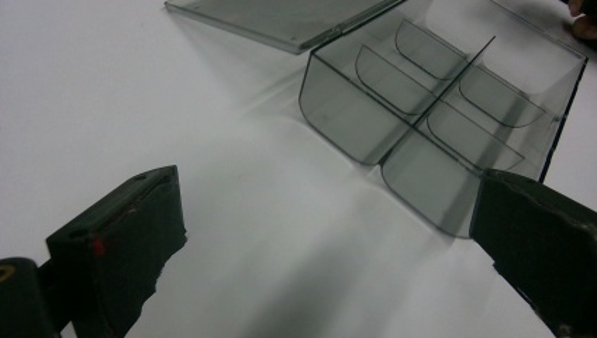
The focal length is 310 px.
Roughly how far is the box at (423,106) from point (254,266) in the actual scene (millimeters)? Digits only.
161
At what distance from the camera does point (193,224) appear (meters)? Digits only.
0.139
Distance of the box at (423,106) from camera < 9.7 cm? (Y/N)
N
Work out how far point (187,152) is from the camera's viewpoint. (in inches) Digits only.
6.2
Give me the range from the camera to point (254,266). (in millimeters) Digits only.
135
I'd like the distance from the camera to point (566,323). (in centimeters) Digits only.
6.4
